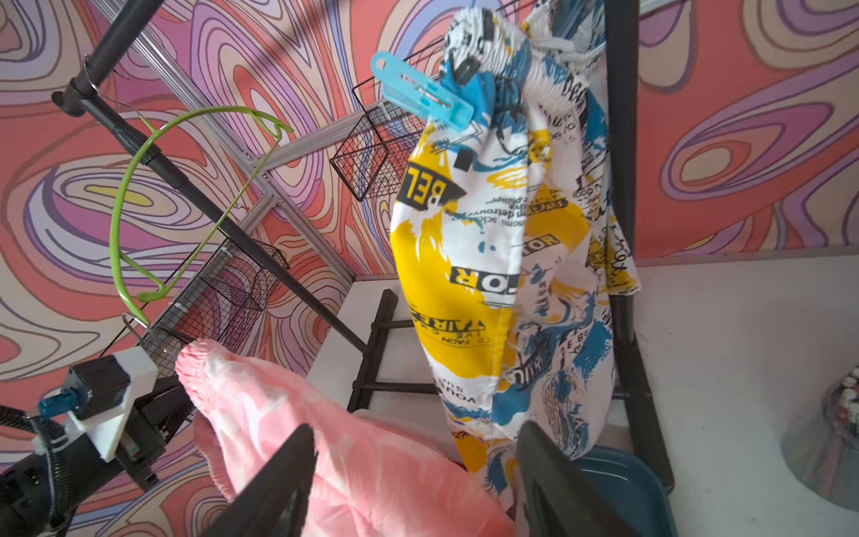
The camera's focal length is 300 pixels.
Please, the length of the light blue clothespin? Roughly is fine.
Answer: around 5 cm
